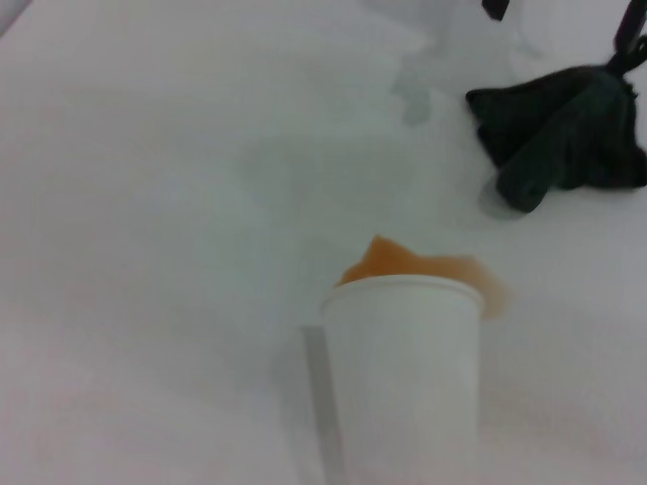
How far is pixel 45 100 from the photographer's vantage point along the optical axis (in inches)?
16.05

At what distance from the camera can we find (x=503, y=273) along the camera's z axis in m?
0.342

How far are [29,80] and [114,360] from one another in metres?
0.218

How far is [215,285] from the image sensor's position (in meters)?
0.336

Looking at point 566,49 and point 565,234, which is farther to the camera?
point 566,49

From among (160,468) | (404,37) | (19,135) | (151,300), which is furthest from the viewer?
(404,37)

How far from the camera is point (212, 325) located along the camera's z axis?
1.062 ft

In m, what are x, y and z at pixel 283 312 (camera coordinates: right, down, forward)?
(-0.018, 0.036, 0.328)

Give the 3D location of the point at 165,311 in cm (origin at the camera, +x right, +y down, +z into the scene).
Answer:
(-8.1, 3.5, 32.8)

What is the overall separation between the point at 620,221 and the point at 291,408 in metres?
0.218

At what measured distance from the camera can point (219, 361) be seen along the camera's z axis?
314 millimetres

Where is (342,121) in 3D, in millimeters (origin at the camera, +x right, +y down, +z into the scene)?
(16, -81, 401)

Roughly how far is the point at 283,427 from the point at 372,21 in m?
0.302

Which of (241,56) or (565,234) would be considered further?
(241,56)

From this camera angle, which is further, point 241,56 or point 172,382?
point 241,56

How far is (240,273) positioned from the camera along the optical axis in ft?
1.117

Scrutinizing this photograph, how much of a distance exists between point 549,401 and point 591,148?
0.153 metres

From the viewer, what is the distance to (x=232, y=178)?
0.375 meters

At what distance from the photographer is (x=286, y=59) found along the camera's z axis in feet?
1.416

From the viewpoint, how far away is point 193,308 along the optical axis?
329 millimetres

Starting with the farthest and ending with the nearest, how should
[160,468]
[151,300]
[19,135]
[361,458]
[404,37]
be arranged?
[404,37] → [19,135] → [151,300] → [160,468] → [361,458]

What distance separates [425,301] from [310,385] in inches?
3.30

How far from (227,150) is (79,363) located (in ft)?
0.508
